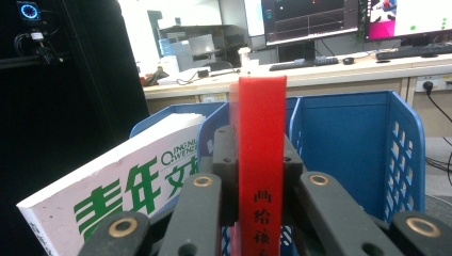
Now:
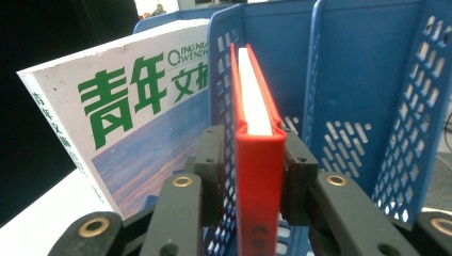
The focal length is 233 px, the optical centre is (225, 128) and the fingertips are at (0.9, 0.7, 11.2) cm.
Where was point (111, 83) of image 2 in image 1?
[106, 196]
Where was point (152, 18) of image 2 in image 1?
[147, 119]
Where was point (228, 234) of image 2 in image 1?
out of view
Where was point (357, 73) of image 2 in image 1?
[341, 161]
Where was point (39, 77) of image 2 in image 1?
[37, 209]
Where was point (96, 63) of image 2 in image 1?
[92, 182]
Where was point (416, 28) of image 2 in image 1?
[386, 125]
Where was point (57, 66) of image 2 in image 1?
[54, 195]
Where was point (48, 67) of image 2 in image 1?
[46, 198]
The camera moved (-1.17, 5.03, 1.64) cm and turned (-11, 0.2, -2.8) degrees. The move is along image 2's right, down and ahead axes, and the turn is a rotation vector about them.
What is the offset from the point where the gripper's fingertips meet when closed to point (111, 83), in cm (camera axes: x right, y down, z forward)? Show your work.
Match in image 1: (106, 196)
Lens distortion: small
With the camera's turn undone = (106, 196) rotated by (11, -0.2, 2.8) degrees = (107, 144)
Parallax in y = 144 - 83 = 61 px
Pixels from centre = 144 - 128 = 16 px
Depth = (focal length · move down - pixels from centre · move ahead) / parallax = (233 · 5.03 - 16 · 1.64) / 61 = (1171.99 - 26.24) / 61 = 1145.75 / 61 = 18.8 cm
Right of the camera ≈ -9.3 cm
Down from the camera ≈ -3.6 cm
From the fingertips = (right, down, depth) - fingertips = (-9.3, -3.6, 18.8) - (0.9, 0.7, 11.2) = (-10.2, -4.3, 7.6) cm
If I closed now, would that point be between the fingertips? no
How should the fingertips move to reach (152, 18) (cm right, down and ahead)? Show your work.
Match in image 1: (147, 119)
Lens distortion: small
With the camera's turn undone = (147, 119) rotated by (11, -0.2, 2.8) degrees = (146, 69)
Parallax in y = 69 - 18 = 51 px
Pixels from centre = 69 - 128 = -59 px
Depth = (focal length · move down - pixels from centre · move ahead) / parallax = (233 · 5.03 - (-59) · 1.64) / 51 = (1171.99 - (-96.76)) / 51 = 1268.75 / 51 = 24.9 cm
Right of the camera ≈ -7.9 cm
Down from the camera ≈ -11.9 cm
From the fingertips = (right, down, depth) - fingertips = (-7.9, -11.9, 24.9) - (0.9, 0.7, 11.2) = (-8.8, -12.6, 13.7) cm
If I closed now, would that point be between the fingertips? no
